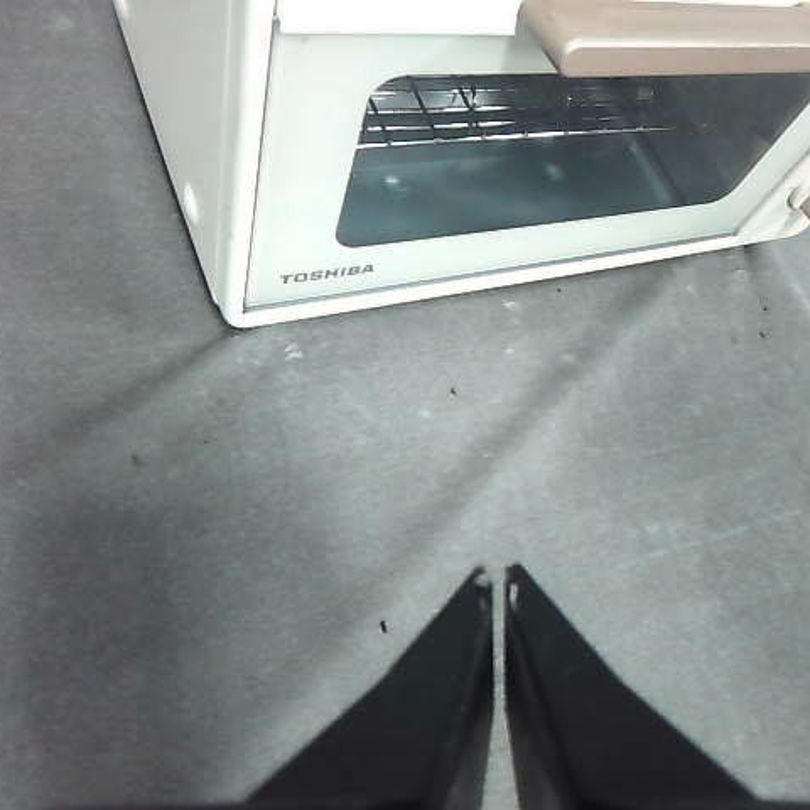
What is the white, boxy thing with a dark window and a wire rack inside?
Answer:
It's a toaster oven.
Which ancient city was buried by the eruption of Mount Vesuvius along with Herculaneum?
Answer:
Pompeii was buried by the eruption in AD 79.
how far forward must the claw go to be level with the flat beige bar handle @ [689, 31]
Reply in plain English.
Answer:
About 161 mm along the axis.
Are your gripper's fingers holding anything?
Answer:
No, they're empty.
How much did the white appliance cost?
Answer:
Can't tell from the photo.
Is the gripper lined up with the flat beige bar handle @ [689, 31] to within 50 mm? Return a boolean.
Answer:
false
